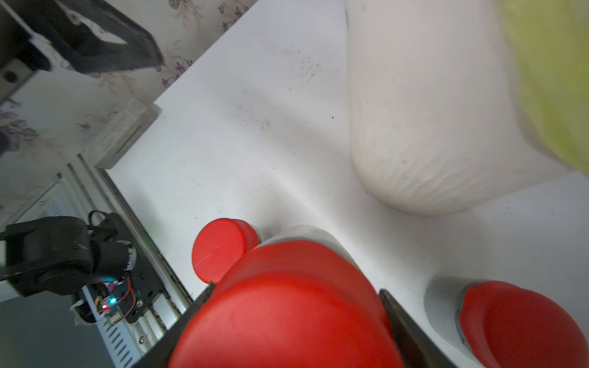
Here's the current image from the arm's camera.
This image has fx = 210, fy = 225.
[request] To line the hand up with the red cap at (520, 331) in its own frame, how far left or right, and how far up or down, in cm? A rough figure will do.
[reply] 17 cm right; 8 cm down
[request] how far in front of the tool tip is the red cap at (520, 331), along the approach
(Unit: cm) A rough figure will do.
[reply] Approx. 3 cm
